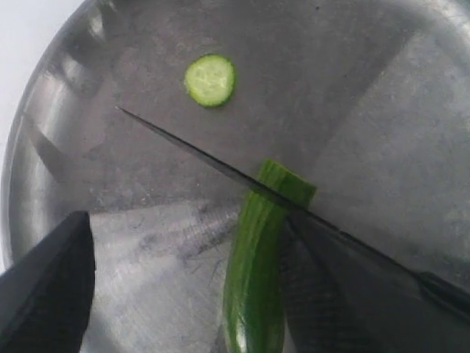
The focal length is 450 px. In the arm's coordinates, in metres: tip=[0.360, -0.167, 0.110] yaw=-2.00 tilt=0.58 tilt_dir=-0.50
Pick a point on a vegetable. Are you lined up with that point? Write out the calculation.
Vegetable: at (251, 294)
Where the gripper would land: (175, 236)
Error right in the image: about 0.029 m
Error up in the image: about -0.021 m
Image right, in the arm's axes = (cos(yaw), sin(yaw)) = (cos(-2.00), sin(-2.00)) = (-0.416, -0.909)
Image up, in the arm's axes = (-sin(yaw), cos(yaw)) = (0.909, -0.416)
Move = error right * image right + error up * image up = 0.029 * (-0.416, -0.909) + (-0.021) * (0.909, -0.416) = (-0.031, -0.018) m
Goal = tip + move = (0.360, -0.167) + (-0.031, -0.018) = (0.329, -0.185) m
Length of the move = sqrt((-0.031)^2 + (-0.018)^2) = 0.036 m
Lined up (within 0.02 m)? 0.036 >= 0.02, so no
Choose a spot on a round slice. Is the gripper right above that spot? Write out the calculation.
Round slice: at (209, 80)
Where the gripper would land: (175, 236)
Error right in the image: about 0.016 m
Error up in the image: about 0.070 m
Image right, in the arm's axes = (cos(yaw), sin(yaw)) = (cos(-2.00), sin(-2.00)) = (-0.416, -0.909)
Image up, in the arm's axes = (-sin(yaw), cos(yaw)) = (0.909, -0.416)
Move = error right * image right + error up * image up = 0.016 * (-0.416, -0.909) + 0.070 * (0.909, -0.416) = (0.057, -0.044) m
Goal = tip + move = (0.360, -0.167) + (0.057, -0.044) = (0.417, -0.211) m
Length of the move = sqrt(0.057^2 + (-0.044)^2) = 0.072 m
Lined up (within 0.02 m)? 0.072 >= 0.02, so no
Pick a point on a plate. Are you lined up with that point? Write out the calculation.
Plate: at (343, 27)
Where the gripper would land: (175, 236)
Error right in the image: about 0.082 m
Error up in the image: about 0.099 m
Image right, in the arm's axes = (cos(yaw), sin(yaw)) = (cos(-2.00), sin(-2.00)) = (-0.416, -0.909)
Image up, in the arm's axes = (-sin(yaw), cos(yaw)) = (0.909, -0.416)
Move = error right * image right + error up * image up = 0.082 * (-0.416, -0.909) + 0.099 * (0.909, -0.416) = (0.056, -0.116) m
Goal = tip + move = (0.360, -0.167) + (0.056, -0.116) = (0.416, -0.283) m
Length of the move = sqrt(0.056^2 + (-0.116)^2) = 0.129 m
Lined up (within 0.02 m)? 0.129 >= 0.02, so no
